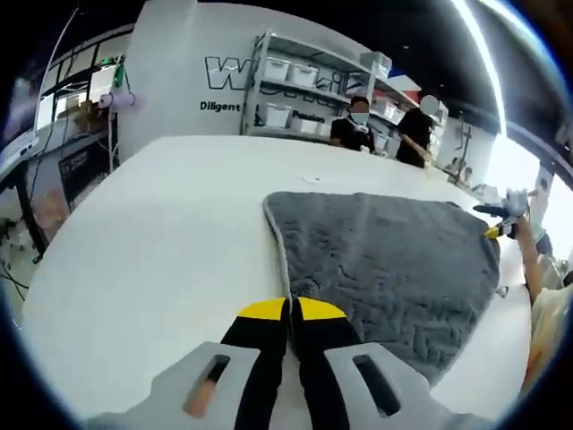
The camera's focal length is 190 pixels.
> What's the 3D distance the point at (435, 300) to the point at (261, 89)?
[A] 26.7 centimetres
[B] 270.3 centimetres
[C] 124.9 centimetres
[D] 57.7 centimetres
[B] 270.3 centimetres
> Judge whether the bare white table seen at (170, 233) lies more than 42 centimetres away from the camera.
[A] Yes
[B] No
[B] No
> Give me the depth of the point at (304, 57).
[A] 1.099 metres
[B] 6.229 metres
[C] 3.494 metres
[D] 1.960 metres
[D] 1.960 metres
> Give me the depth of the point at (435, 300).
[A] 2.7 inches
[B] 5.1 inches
[B] 5.1 inches
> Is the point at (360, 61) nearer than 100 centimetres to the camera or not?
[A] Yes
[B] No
[B] No
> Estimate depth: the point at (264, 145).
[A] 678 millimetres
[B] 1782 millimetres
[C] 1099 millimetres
[A] 678 millimetres
